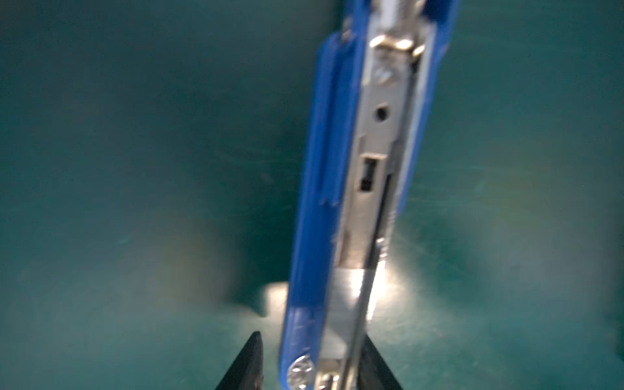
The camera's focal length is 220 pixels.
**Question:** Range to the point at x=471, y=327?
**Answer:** 12.0 cm.

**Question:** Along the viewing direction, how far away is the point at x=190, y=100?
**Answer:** 7.9 cm.

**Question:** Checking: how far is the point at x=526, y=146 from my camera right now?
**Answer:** 9.1 cm.

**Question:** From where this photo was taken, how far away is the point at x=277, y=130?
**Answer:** 8.3 cm.

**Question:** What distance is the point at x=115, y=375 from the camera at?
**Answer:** 11.4 cm.

